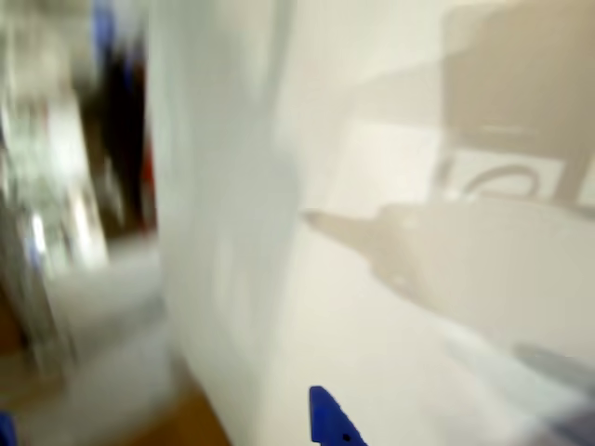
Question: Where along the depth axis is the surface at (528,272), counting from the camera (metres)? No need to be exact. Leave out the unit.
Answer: 0.11

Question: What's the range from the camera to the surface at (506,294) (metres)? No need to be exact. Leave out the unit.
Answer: 0.12

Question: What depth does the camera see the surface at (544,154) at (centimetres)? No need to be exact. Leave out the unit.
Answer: 9

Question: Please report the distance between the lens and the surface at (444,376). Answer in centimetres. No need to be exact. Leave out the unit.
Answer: 16

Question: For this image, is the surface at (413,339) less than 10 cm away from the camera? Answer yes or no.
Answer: no

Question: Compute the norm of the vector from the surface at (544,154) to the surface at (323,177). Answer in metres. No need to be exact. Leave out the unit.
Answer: 0.12

